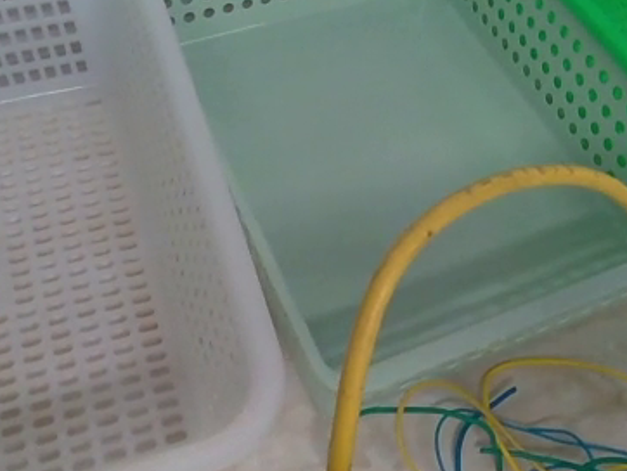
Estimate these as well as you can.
Report the point-to-point distance between point column 262, row 146 and point column 99, row 97. Use millimetres. -> 119
If I'm looking through this camera, how far away is point column 454, row 260 (millimetres)? -> 422
Quick sanity check: point column 326, row 82 more than 600 mm out from the camera? -> No
For this image, is point column 414, row 85 less than 1200 mm away from the camera? -> Yes
Work out how far point column 262, row 146 is from the camera's viewpoint. Use millimetres. -> 466
What's the camera's distance to point column 37, row 277 (millimetres)? -> 397
